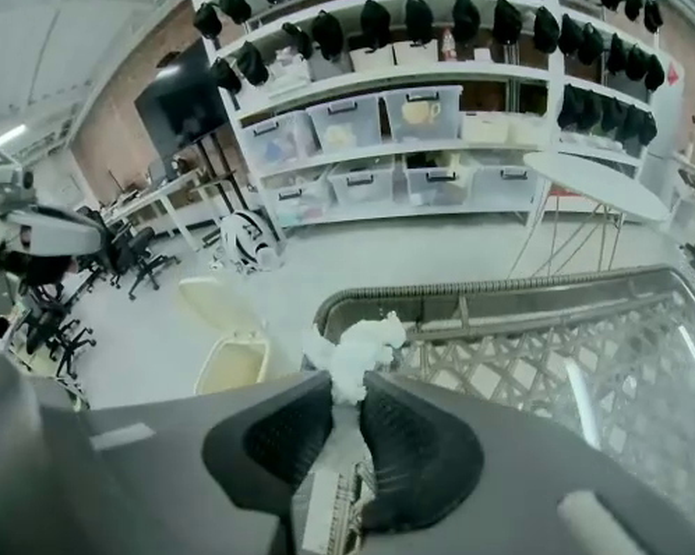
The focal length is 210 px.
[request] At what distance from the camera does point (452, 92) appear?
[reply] 78.3 cm
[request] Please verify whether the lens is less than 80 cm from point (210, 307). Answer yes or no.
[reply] yes
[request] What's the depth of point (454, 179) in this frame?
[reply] 106.1 cm
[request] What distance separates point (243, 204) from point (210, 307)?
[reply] 186.9 cm
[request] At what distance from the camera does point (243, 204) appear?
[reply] 198.7 cm
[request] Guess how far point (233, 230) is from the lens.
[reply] 131.5 cm
